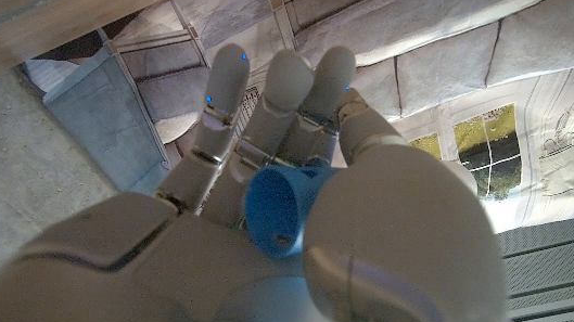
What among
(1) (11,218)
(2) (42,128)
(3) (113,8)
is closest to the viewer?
(3) (113,8)

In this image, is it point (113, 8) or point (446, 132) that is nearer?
point (113, 8)

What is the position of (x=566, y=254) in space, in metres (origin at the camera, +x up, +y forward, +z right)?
(-0.434, 1.200, 1.399)

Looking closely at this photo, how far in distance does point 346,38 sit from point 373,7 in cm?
6.7

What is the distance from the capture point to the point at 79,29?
424 millimetres

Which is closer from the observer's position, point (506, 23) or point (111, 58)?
point (506, 23)

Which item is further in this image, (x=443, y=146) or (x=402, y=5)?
(x=443, y=146)

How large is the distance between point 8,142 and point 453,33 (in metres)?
0.943

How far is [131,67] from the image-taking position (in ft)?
1.752

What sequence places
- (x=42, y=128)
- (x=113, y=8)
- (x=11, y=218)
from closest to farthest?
1. (x=113, y=8)
2. (x=11, y=218)
3. (x=42, y=128)

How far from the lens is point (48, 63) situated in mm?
530

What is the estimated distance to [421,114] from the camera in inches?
23.67

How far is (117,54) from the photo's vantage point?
20.77 inches

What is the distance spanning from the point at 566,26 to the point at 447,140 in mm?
268

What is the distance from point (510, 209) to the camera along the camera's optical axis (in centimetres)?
68.5

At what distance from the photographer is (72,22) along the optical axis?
36.2cm

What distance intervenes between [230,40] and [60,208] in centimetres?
54.6

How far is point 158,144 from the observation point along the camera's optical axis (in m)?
0.616

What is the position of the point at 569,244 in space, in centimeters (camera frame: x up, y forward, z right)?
(-39.0, 120.3, 141.1)

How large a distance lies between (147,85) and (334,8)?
0.429 m

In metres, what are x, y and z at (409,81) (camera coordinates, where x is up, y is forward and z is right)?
(0.166, 0.567, 0.281)

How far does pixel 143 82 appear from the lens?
0.547 meters

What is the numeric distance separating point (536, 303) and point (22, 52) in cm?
210.0
